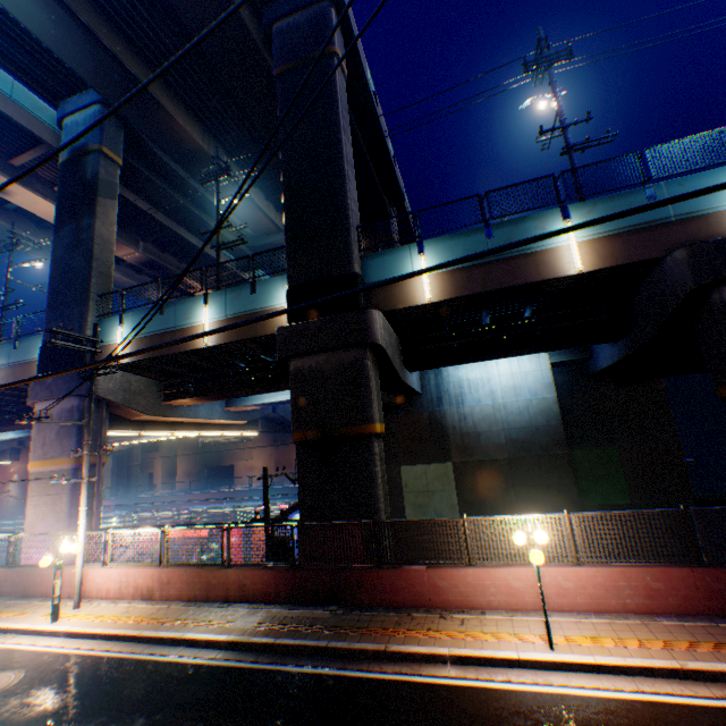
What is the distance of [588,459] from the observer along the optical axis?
811 inches

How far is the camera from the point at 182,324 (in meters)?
16.9

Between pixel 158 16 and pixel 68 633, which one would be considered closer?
pixel 68 633

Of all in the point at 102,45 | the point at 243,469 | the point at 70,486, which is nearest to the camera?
the point at 70,486

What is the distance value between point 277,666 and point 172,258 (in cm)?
3739

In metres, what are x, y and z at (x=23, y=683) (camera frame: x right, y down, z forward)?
(-7.83, 7.39, 8.37)

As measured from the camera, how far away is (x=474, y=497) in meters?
20.0

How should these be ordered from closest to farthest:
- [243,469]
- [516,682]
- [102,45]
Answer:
[516,682]
[102,45]
[243,469]

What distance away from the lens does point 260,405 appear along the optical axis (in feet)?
85.6

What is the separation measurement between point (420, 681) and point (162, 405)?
18.8 m

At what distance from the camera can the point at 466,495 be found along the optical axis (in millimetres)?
20109

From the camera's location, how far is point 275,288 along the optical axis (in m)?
15.7

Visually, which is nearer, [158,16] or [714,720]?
[714,720]

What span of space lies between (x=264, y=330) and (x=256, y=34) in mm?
15333

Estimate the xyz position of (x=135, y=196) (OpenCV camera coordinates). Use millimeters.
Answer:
(-17994, -13148, 28719)

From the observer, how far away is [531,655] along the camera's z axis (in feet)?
23.8

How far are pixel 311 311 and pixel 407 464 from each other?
11.7 m

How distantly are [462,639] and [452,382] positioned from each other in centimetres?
1462

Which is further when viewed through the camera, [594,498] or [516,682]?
[594,498]

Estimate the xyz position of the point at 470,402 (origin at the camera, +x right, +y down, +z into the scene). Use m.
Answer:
(6.19, 2.26, 20.95)

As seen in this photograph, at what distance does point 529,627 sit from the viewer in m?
8.24

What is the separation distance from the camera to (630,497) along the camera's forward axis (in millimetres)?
19703

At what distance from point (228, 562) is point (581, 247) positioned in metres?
15.6
